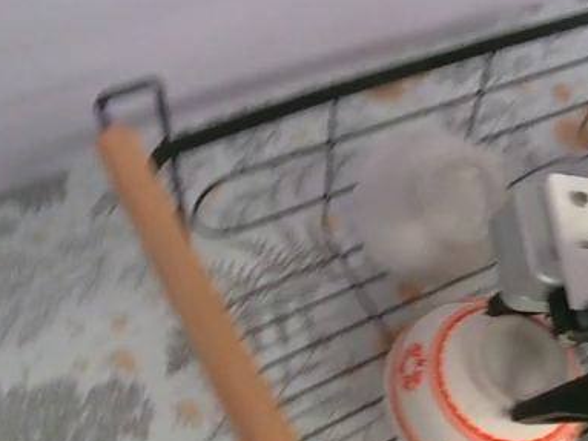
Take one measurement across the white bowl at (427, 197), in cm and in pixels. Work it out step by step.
True size ~ 10.8 cm
Opposite edges: (393, 279), (455, 133)
Size in the image = sqrt((455 - 393)**2 + (279 - 133)**2) = 159 px
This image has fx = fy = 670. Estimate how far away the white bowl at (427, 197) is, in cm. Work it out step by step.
Depth = focal length * true size / size in the image = 670 * 10.8 / 159 = 45.5 cm
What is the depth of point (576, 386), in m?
0.279
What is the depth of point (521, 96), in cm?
62.2
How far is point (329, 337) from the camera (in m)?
0.468
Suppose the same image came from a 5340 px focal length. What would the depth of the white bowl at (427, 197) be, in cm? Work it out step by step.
Depth = focal length * true size / size in the image = 5340 * 10.8 / 159 = 362.7 cm
